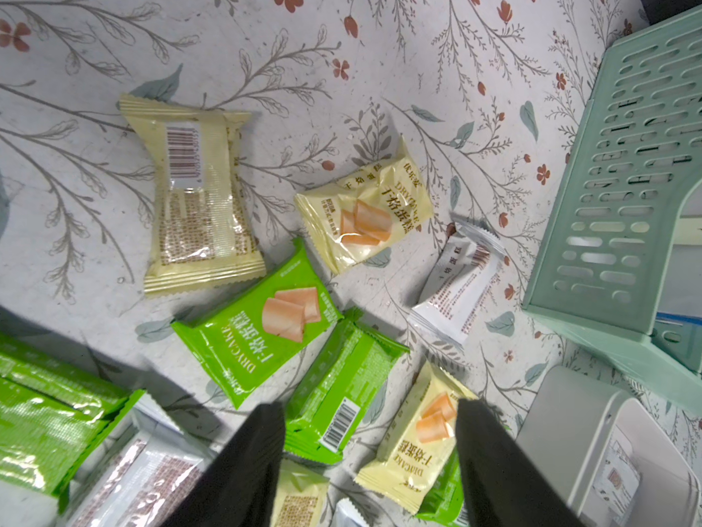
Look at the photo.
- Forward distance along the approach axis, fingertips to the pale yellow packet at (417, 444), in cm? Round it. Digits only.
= 7
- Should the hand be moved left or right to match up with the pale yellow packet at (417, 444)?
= right
